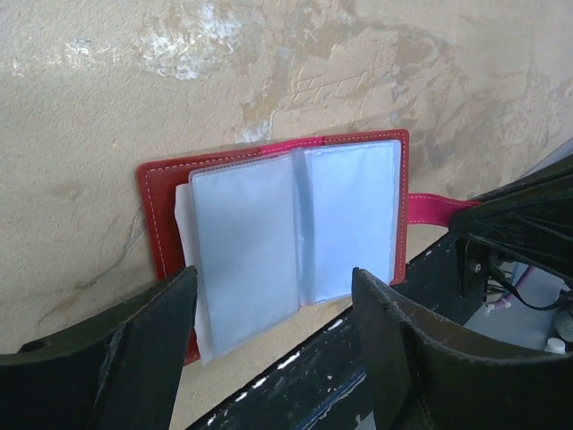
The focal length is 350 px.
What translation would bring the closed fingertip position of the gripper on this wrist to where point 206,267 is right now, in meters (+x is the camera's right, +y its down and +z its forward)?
(-0.030, -0.002, 0.008)

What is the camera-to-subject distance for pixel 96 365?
71 millimetres

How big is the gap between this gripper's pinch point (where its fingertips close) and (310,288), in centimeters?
5.8

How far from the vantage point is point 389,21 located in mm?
213

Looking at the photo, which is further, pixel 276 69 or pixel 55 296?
pixel 276 69

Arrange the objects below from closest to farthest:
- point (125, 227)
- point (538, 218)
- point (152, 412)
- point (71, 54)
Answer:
point (152, 412) < point (71, 54) < point (125, 227) < point (538, 218)

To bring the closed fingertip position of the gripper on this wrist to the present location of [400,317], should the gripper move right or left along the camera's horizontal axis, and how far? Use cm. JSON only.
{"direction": "right", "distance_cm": 3.7}

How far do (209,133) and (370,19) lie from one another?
0.122 metres

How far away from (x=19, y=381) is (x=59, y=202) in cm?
9.6

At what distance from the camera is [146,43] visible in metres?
0.135

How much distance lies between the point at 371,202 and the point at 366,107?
6.0 cm

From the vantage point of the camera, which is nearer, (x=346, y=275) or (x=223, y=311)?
(x=223, y=311)

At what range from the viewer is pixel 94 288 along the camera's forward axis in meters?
0.144

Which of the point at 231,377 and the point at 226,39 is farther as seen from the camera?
the point at 231,377

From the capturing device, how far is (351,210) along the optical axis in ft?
0.674

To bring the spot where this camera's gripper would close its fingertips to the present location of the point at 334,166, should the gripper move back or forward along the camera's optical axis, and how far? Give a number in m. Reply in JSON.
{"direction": "forward", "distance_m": 0.043}

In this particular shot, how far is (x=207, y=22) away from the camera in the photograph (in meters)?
0.147

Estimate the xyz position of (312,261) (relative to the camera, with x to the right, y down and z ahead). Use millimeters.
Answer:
(11, 24, 197)

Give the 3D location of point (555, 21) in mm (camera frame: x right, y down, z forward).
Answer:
(274, -204, 360)

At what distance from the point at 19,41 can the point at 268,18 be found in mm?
99

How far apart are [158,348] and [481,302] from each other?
0.393 m

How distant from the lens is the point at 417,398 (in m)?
0.075

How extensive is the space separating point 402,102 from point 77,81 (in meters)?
0.193

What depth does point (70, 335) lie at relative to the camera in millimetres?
79

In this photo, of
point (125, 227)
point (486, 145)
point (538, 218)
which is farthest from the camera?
point (486, 145)

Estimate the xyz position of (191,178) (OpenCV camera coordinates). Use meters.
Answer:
(-0.042, -0.016, 0.144)

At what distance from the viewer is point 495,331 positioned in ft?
1.489
